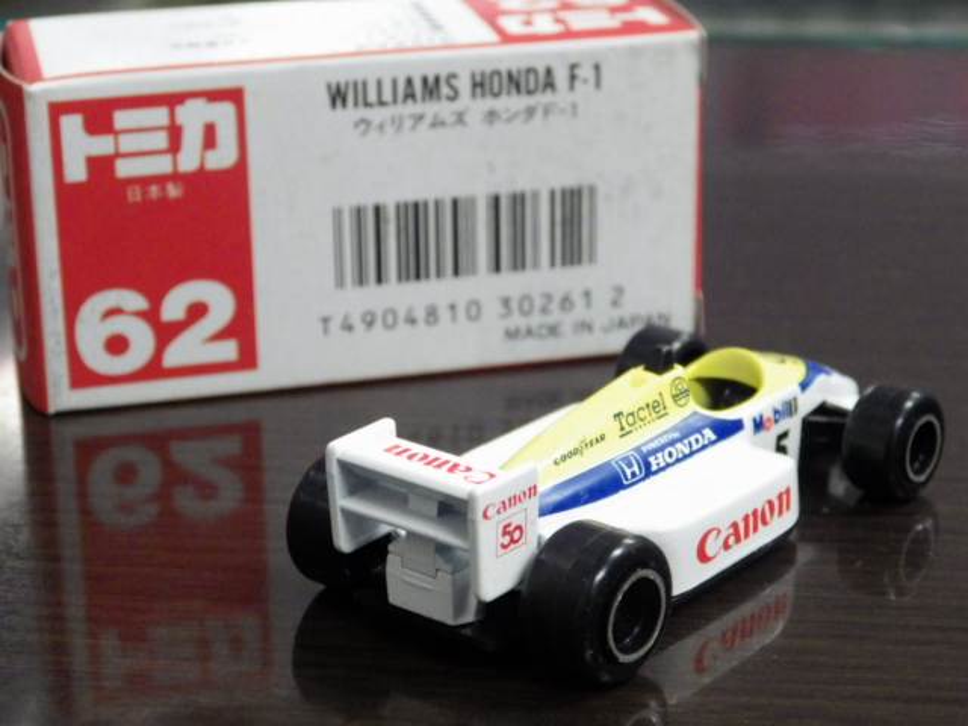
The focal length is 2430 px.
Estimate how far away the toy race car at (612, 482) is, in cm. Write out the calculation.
Endpoints: (335, 589), (914, 391)
Physical size ≈ 6.1 cm
Apparent size = √((914 - 335)² + (589 - 391)²) = 612 px
Distance from the camera = focal length × physical size / apparent size = 2430 × 6.1 / 612 = 24.2 cm
